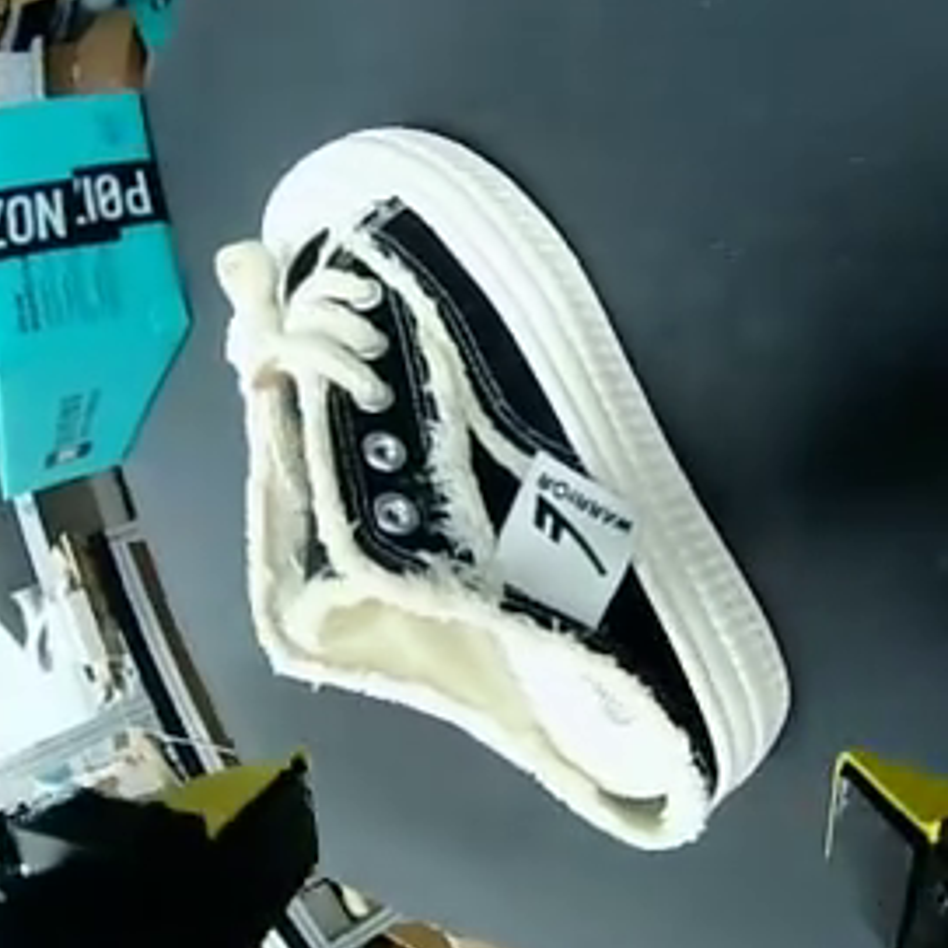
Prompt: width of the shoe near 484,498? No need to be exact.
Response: Probably around 14 centimeters.

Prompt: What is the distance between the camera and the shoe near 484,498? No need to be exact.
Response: I'd estimate 19 centimeters.

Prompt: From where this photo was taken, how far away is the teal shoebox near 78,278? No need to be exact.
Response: The depth is 40 centimeters.

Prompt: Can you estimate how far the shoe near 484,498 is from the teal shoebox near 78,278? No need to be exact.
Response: Close to 39 centimeters.

